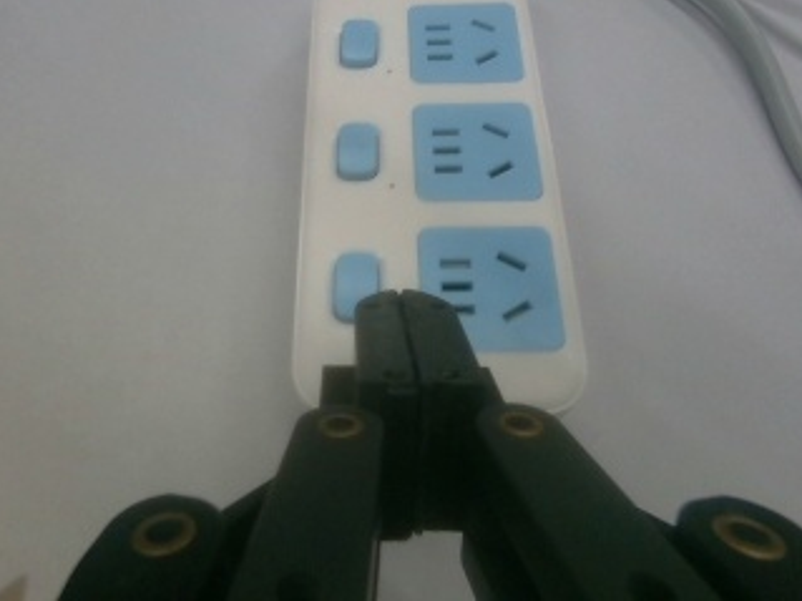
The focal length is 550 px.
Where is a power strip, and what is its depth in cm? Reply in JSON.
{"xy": [431, 212], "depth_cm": 14.7}
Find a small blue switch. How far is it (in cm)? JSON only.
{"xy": [358, 267], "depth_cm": 14.0}
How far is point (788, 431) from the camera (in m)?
0.151
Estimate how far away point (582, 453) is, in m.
0.066
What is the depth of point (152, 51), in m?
0.215
